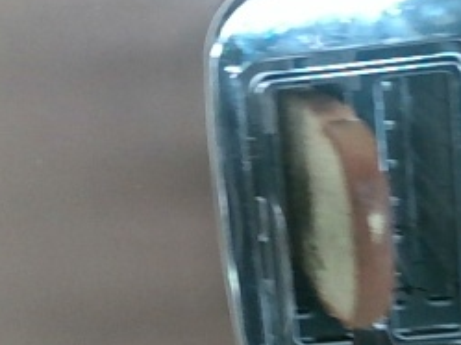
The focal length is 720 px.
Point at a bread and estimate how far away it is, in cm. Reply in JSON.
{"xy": [341, 210], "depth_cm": 32.8}
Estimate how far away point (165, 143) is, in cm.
55.4
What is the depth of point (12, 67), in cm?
55.2
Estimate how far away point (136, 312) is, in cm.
57.7
